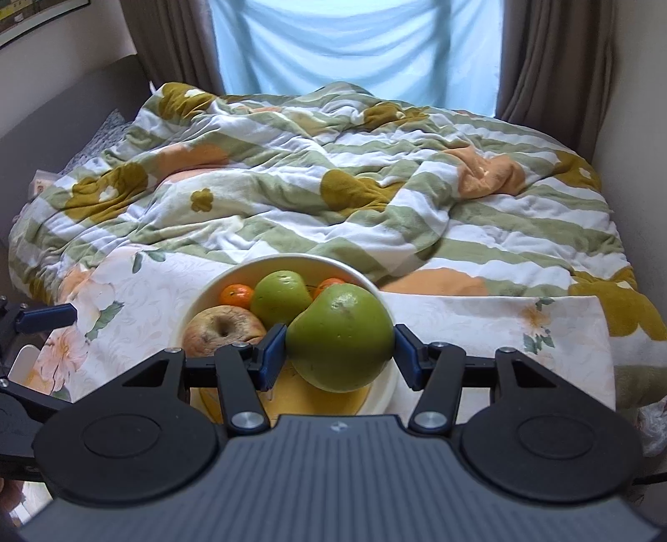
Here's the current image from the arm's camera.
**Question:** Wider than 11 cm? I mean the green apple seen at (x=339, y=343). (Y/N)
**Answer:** N.

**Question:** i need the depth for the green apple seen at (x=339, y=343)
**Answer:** 0.111 m.

